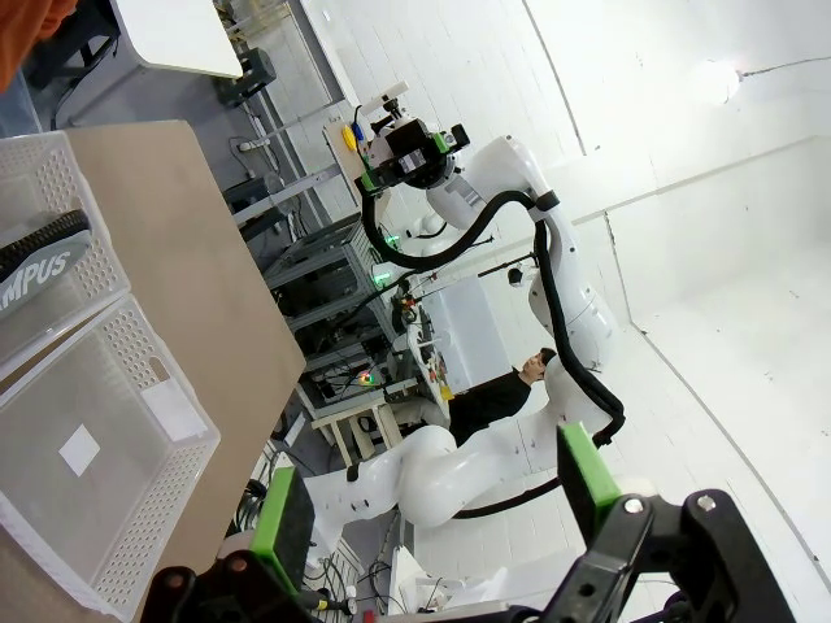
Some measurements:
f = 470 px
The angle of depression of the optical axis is 11°.
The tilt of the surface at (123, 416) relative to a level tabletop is 2°.
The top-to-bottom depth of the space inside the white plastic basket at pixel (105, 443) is 7cm.
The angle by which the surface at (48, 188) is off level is 79°.
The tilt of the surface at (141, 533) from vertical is 7°.
